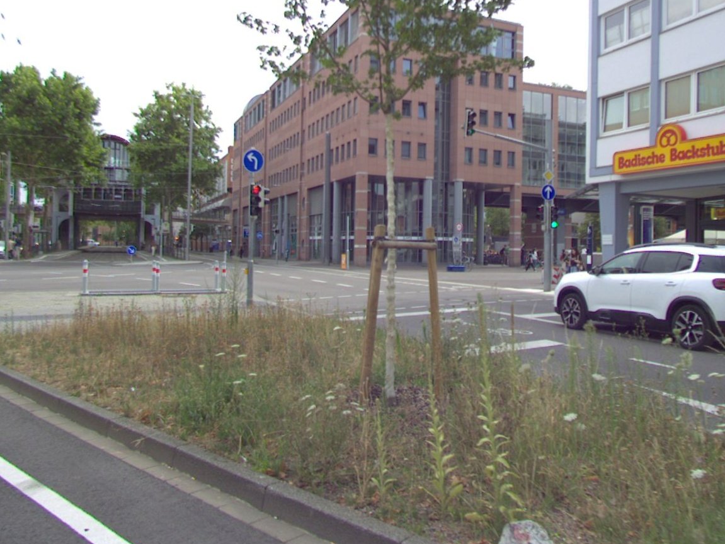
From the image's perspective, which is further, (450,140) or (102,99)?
(102,99)

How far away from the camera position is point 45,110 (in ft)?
165

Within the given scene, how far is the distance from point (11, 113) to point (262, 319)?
51643 millimetres

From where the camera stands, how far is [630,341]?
10.3 meters

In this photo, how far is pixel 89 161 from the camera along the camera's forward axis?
5658 cm

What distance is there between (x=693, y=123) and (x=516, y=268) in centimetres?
3513

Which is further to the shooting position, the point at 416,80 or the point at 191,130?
the point at 191,130

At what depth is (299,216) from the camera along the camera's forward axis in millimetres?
62528

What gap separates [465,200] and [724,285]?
145ft

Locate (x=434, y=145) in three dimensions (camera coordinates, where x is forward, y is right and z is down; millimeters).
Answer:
(48953, 5701, -9692)

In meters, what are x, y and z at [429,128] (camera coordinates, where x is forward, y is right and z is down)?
(48.81, 5.38, -11.03)

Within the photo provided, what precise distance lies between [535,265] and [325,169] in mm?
20181

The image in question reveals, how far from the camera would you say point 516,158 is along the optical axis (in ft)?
170

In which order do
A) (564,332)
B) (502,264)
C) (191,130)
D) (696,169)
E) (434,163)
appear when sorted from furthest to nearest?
(191,130), (502,264), (434,163), (696,169), (564,332)

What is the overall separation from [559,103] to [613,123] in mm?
42098

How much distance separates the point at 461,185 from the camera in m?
50.0

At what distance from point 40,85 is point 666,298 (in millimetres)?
52667

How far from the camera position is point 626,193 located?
20.9 m

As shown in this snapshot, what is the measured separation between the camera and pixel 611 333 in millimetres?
11338

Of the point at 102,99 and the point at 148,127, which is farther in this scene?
the point at 148,127

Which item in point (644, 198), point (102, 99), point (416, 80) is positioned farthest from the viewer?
point (102, 99)

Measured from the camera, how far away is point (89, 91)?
5253cm

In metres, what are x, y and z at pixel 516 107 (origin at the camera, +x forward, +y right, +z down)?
(51.65, 13.06, -13.49)
